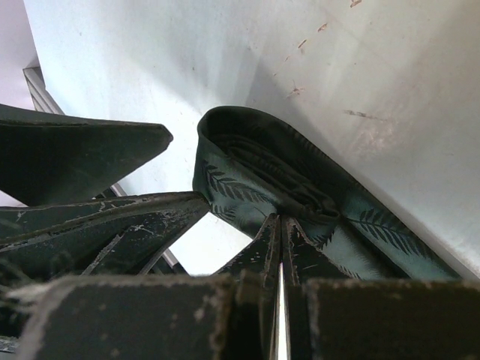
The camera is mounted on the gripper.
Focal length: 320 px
The side offset from the fingertips to the fabric at (265,174) works out to 0.007 metres left.
In the pointing direction, the distance still to close between the jaws and the fabric at (265,174) is 0.011 metres.
